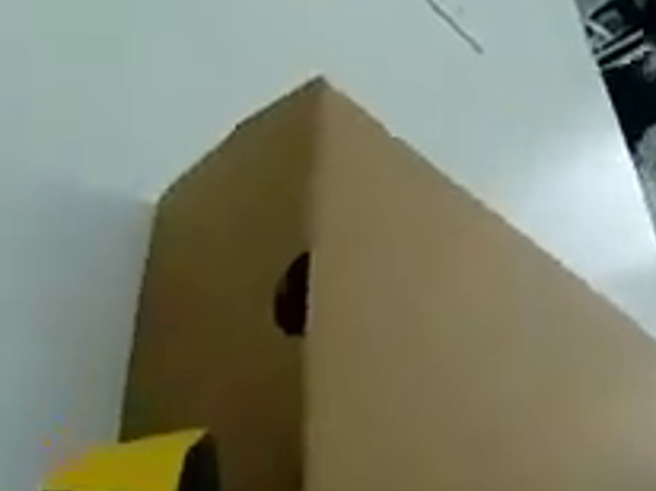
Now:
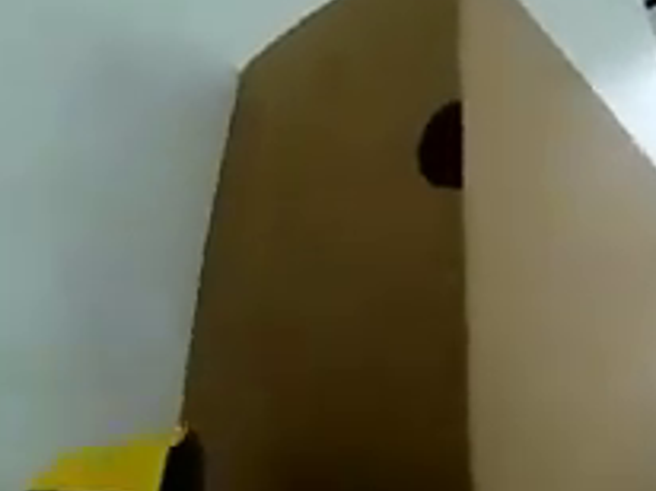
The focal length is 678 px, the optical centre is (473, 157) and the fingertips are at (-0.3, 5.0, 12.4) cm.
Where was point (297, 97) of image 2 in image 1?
[191, 236]
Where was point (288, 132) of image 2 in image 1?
[182, 275]
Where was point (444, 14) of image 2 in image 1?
[300, 167]
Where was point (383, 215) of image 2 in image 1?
[245, 355]
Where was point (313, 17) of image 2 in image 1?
[207, 159]
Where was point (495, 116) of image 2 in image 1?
[347, 261]
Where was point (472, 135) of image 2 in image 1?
[319, 284]
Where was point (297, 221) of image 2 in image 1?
[188, 354]
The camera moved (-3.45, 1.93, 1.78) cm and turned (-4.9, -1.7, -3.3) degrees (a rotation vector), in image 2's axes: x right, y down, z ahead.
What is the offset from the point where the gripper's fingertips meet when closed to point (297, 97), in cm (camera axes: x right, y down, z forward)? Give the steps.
Same point in image 1: (191, 236)
Lens distortion: too large to triangulate
Estimated depth ≈ 19.0 cm
Right of the camera ≈ -5.1 cm
Down from the camera ≈ -1.7 cm
From the fingertips = (right, down, depth) - fingertips = (-5.1, -1.7, 19.0) - (-0.3, 5.0, 12.4) = (-4.8, -6.7, 6.6) cm
Would the fingertips close on that exact spot? no
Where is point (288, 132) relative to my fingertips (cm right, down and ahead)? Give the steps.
Same point in image 1: (182, 275)
Lens distortion: too large to triangulate
Estimated depth ≈ 18.5 cm
Right of the camera ≈ -5.2 cm
Down from the camera ≈ -0.7 cm
From the fingertips = (right, down, depth) - fingertips = (-5.2, -0.7, 18.5) - (-0.3, 5.0, 12.4) = (-4.9, -5.7, 6.1) cm
Would the fingertips close on that exact spot? no
